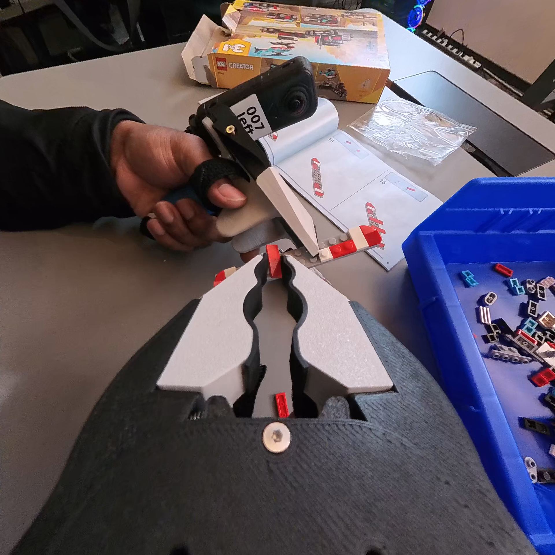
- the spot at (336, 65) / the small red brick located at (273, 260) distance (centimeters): 36
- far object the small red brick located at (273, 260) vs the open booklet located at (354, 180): open booklet
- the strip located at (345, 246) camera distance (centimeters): 15
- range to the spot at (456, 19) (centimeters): 195
